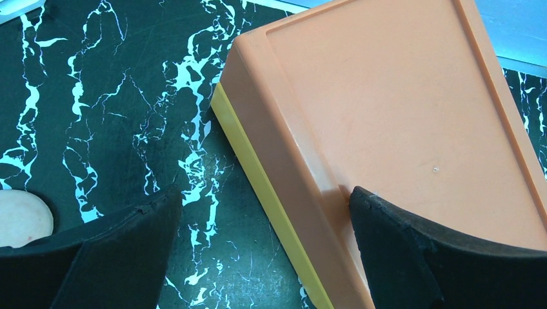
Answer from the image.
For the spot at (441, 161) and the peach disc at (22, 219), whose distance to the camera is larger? The peach disc at (22, 219), it's more distant.
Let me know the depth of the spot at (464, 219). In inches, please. Estimated at 6.7 in.
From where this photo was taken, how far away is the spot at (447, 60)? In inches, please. It's roughly 6.9 in from the lens.
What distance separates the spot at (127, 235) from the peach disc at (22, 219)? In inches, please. My estimate is 7.6 in.
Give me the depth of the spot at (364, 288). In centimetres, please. The spot at (364, 288) sits about 14.7 cm away.
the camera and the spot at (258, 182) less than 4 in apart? no
